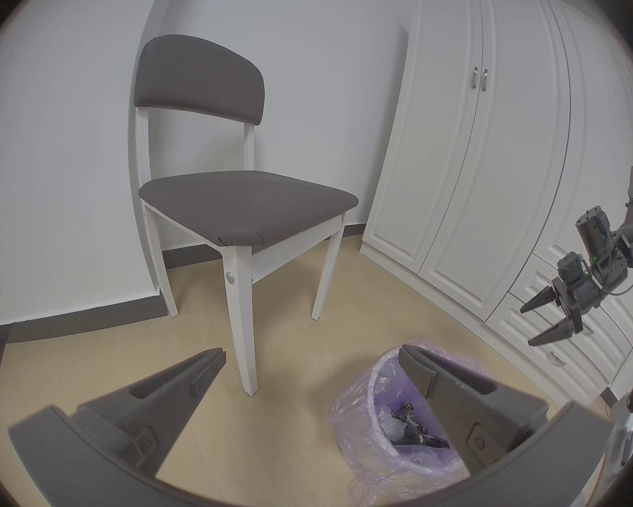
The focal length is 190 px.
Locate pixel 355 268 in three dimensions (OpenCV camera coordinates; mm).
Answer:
(214, 80, 1024)

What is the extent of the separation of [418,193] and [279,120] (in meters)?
0.71

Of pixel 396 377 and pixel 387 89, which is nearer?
pixel 396 377

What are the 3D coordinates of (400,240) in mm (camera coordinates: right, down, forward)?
(440, -70, 952)

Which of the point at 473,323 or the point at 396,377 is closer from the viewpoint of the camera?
the point at 396,377

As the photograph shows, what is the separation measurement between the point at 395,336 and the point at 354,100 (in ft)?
3.81

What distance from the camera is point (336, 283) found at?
870 millimetres

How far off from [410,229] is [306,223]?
820 mm

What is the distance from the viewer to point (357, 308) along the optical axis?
2.456 feet

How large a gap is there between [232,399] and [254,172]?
1.958 feet

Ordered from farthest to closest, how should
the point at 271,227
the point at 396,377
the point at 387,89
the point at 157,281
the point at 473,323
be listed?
1. the point at 387,89
2. the point at 473,323
3. the point at 157,281
4. the point at 396,377
5. the point at 271,227

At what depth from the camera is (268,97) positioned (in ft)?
2.05

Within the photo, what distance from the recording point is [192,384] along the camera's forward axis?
61mm

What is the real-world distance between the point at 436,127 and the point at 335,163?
1.793ft

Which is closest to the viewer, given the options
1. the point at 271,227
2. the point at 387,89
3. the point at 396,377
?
the point at 271,227

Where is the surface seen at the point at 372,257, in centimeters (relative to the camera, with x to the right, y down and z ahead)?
(34.3, 2.2, 113.1)

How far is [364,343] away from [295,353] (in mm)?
241

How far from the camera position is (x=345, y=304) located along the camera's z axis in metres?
0.75

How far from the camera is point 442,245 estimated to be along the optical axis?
2.563 feet

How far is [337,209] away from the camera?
13.20 inches

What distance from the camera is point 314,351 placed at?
0.54m

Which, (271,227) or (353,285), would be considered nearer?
(271,227)

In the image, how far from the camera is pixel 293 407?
37.7 centimetres
